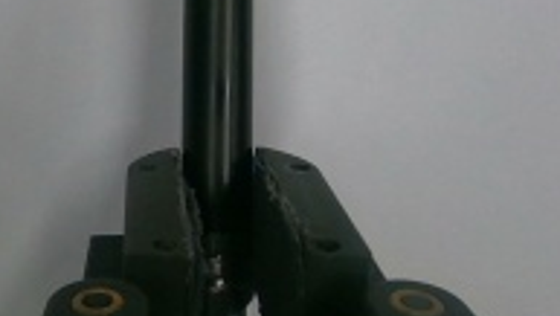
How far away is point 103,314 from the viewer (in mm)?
66

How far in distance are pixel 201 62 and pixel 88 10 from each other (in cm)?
4.4

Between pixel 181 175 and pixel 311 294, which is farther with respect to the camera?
pixel 181 175

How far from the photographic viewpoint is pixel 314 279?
7.5cm

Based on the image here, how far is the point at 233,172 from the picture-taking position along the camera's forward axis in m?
0.097

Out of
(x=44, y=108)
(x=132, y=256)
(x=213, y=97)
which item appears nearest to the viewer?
(x=132, y=256)

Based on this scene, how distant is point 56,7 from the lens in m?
0.125

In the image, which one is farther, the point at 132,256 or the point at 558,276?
the point at 558,276

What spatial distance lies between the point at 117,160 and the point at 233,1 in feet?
0.148

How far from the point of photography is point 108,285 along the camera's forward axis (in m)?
0.071

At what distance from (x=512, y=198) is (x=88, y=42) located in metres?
0.091

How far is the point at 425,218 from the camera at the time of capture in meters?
0.133

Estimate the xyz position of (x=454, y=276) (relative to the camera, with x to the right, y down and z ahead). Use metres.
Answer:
(0.034, 0.024, 0.133)

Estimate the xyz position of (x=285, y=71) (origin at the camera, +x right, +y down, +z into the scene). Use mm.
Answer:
(1, -18, 132)

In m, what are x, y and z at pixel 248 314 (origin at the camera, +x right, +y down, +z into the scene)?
(-0.005, 0.025, 0.102)

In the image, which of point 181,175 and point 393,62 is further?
point 393,62

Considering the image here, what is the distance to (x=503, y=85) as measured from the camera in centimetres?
13.8

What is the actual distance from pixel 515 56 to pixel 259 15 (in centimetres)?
5.3

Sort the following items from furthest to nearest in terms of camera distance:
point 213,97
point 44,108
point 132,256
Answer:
point 44,108 > point 213,97 > point 132,256

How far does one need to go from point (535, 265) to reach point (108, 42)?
97mm

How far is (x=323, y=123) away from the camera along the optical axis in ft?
0.432

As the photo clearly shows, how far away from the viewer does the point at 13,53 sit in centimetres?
12.3

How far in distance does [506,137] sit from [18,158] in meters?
0.099
